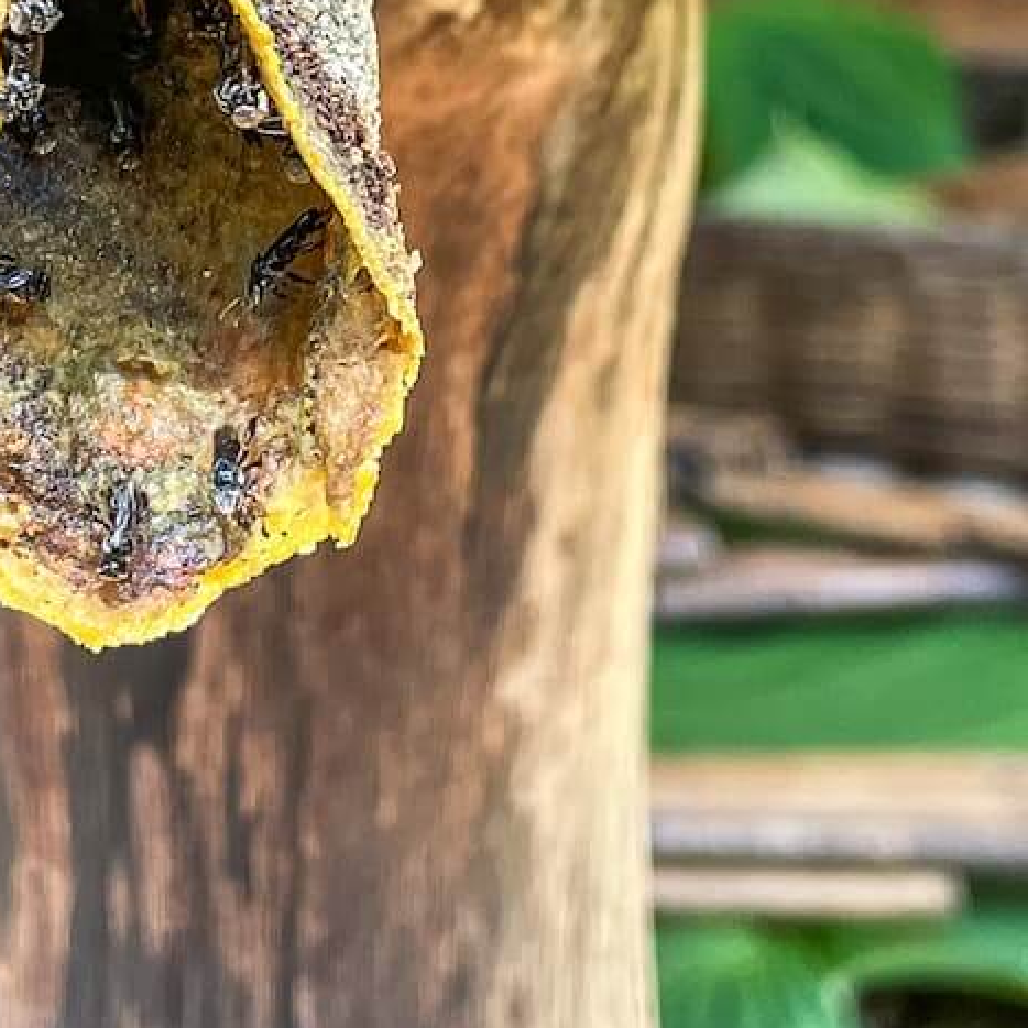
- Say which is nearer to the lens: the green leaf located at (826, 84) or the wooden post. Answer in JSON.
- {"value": "wooden post"}
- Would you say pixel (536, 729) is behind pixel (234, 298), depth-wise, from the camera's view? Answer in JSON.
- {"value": true}
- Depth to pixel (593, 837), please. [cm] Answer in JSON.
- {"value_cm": 37.3}
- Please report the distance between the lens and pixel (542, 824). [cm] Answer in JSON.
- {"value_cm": 36.4}
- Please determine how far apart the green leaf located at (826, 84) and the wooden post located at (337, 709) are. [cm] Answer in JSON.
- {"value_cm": 68.8}
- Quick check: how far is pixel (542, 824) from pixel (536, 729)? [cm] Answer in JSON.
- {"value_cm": 1.1}
